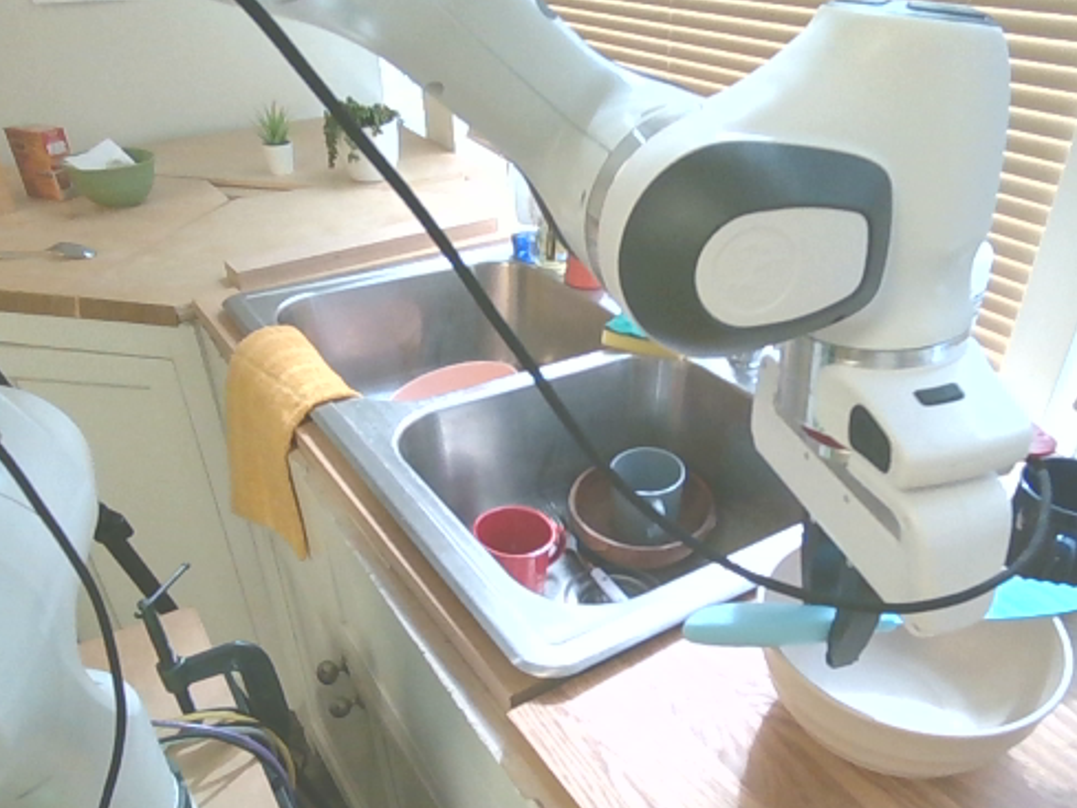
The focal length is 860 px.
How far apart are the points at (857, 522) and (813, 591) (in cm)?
10.0
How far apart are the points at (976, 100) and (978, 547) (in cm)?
18.0
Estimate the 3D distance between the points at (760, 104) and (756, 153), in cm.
2.5
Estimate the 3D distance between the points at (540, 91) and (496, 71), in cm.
2.3
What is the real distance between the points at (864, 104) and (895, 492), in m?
0.157
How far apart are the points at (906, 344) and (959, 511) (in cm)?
7.6
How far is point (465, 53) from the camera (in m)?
0.366
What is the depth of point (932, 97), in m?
0.322
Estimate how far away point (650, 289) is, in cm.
33.2
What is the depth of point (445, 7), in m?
0.352
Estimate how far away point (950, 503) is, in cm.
37.0
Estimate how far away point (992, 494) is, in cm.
37.3
